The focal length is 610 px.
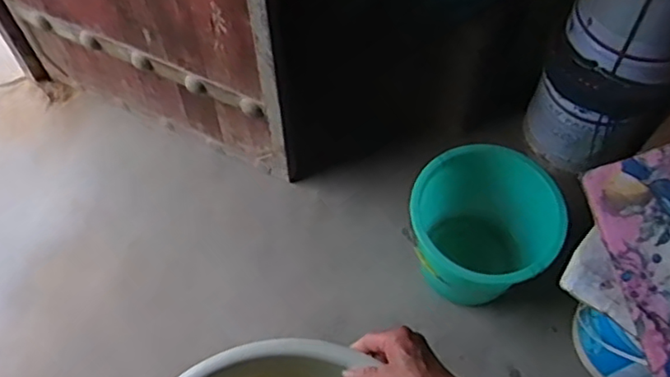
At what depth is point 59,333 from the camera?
53.42 inches

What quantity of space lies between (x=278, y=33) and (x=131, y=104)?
49.6 cm

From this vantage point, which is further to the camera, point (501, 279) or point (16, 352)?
point (16, 352)

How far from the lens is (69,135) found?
5.329 ft

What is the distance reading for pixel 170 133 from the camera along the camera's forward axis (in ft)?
5.41

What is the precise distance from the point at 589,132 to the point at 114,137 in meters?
1.22

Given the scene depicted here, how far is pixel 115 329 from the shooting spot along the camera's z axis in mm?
1368

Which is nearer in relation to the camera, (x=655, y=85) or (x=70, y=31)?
(x=655, y=85)

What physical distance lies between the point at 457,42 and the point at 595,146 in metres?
0.40

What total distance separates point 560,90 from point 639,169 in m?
0.36

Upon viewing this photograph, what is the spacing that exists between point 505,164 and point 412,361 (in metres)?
0.81

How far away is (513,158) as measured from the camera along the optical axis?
4.111ft

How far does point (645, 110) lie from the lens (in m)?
1.25

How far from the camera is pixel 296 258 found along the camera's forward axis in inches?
59.77

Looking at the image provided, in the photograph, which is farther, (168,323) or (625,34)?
(168,323)

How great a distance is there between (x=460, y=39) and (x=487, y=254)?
0.50 meters

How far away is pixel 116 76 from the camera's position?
154.3 cm

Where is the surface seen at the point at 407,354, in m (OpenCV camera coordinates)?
(0.064, 0.148, 0.539)

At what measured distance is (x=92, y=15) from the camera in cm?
135.7

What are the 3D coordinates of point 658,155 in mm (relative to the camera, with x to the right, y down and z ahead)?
(546, -55, 1022)

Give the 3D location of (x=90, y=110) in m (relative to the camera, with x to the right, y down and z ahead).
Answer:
(-0.669, -0.213, 1.659)
